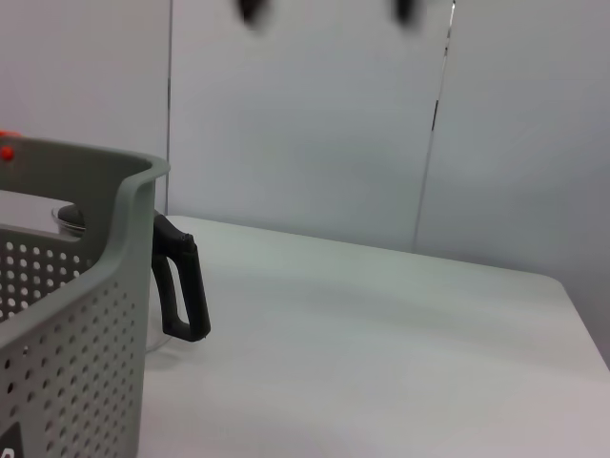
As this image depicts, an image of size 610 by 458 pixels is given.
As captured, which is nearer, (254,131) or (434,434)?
(434,434)

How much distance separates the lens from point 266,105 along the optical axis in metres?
0.838

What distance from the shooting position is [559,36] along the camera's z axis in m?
0.745

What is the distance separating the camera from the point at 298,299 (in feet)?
2.132

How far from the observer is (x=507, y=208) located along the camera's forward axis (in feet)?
2.692

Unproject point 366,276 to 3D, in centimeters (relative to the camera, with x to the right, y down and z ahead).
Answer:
(8.6, 5.6, 73.9)

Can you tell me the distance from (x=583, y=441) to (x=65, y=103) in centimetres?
80.3

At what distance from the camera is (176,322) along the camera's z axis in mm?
498

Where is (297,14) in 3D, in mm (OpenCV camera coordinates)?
(-1, -296, 794)

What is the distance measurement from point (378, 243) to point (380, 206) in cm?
5.8

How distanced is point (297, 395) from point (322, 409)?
2.5 centimetres

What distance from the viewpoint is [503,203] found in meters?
0.820

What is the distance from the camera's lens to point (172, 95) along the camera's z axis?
85.8 centimetres

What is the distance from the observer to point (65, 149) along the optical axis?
0.364 metres

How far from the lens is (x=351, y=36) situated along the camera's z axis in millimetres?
790

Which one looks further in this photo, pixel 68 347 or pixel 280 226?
pixel 280 226

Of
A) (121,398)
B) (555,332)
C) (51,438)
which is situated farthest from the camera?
(555,332)

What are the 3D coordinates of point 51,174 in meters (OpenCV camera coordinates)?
(-0.156, -0.037, 0.370)

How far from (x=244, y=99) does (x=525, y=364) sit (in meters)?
0.517

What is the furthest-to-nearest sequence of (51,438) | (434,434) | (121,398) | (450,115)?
(450,115) > (434,434) > (121,398) > (51,438)

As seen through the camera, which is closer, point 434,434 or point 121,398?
point 121,398

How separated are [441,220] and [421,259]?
2.65 inches

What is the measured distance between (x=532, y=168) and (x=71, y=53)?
67.7cm
